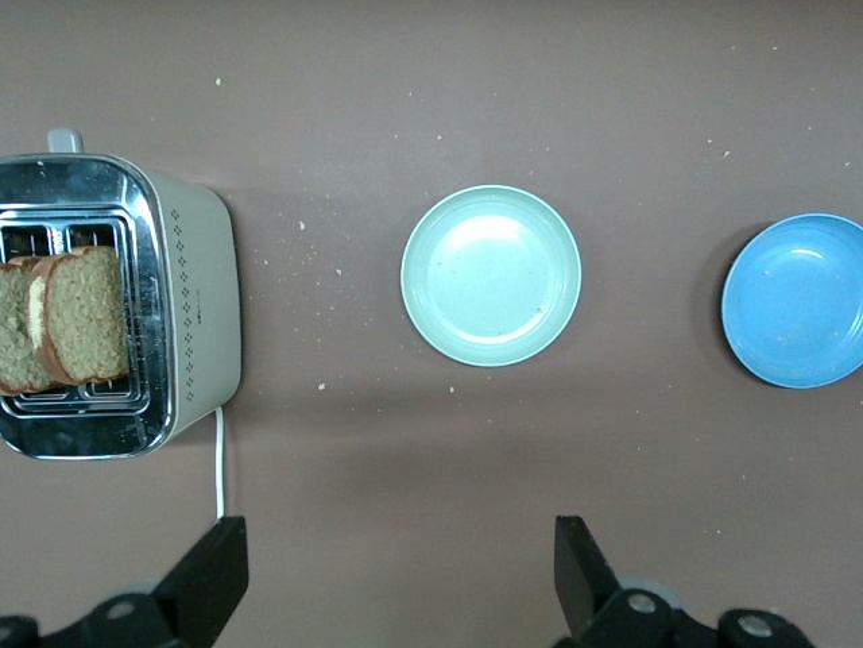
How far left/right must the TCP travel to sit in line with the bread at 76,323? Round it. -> 26 cm left.
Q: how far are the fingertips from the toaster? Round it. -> 40 cm.
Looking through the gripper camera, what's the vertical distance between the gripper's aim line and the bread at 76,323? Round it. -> 5 cm up.
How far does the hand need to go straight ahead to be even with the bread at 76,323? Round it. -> 24 cm.
